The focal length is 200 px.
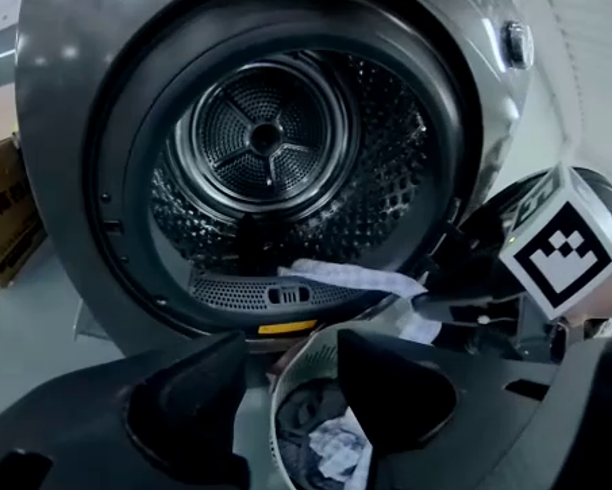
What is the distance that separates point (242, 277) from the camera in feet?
1.048

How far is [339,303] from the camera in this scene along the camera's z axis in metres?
0.356

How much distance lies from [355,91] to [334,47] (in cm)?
47.6

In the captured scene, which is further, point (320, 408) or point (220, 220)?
point (220, 220)

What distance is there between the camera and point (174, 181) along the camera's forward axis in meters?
0.499

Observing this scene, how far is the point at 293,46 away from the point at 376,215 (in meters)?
0.462

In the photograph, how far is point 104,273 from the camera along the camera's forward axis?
15.7 centimetres

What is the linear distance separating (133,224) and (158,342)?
0.205 m

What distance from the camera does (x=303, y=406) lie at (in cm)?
39.0

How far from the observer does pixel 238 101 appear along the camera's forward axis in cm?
46.6

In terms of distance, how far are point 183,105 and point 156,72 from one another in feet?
0.099

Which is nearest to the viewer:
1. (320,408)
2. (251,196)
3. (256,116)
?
(320,408)

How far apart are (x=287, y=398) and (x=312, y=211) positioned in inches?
22.28

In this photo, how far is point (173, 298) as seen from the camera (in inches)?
8.78

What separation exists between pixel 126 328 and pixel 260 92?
0.608m

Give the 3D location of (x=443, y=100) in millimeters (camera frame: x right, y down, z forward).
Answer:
(146, -146, 164)

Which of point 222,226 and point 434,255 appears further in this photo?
point 222,226

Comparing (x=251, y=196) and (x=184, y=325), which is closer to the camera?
(x=184, y=325)

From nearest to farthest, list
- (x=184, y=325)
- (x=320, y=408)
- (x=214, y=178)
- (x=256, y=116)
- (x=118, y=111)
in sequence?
(x=118, y=111)
(x=184, y=325)
(x=320, y=408)
(x=256, y=116)
(x=214, y=178)

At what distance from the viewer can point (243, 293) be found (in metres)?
0.301

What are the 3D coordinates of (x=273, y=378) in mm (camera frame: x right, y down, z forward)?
(-44, 194, 267)

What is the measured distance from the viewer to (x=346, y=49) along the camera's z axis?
11.6cm

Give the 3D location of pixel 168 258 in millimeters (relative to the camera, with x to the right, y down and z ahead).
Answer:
(-165, 18, 216)
